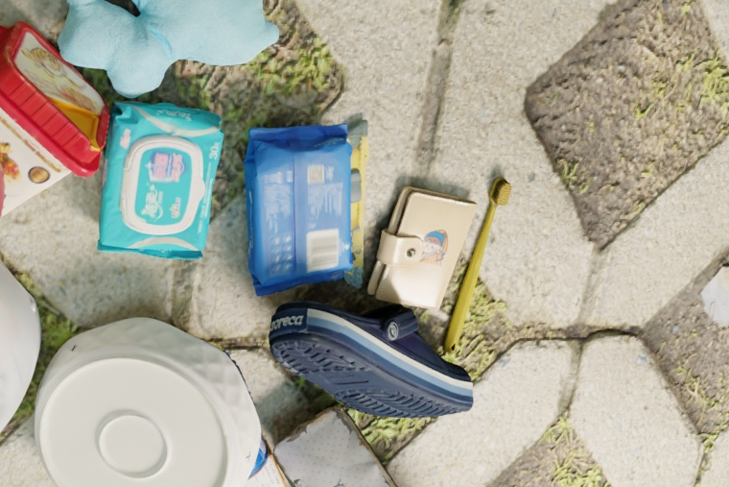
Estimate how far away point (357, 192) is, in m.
0.809
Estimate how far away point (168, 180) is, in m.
0.708
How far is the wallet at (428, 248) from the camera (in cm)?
84.7
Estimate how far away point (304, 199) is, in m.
0.751
